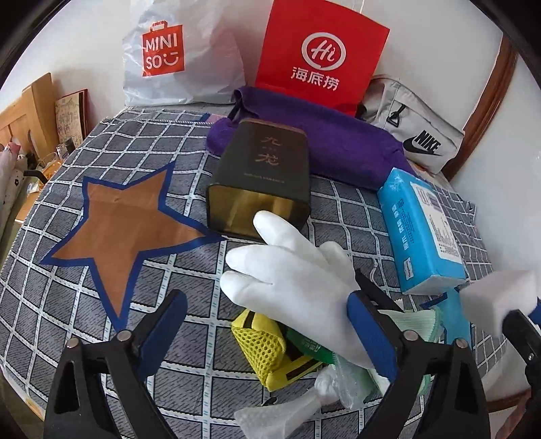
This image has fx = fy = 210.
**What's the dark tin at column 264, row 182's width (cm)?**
7.4

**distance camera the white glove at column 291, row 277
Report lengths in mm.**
113

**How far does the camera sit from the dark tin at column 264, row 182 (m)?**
0.148

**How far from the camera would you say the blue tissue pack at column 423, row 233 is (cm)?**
17.6

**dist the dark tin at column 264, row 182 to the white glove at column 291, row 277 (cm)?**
7.2

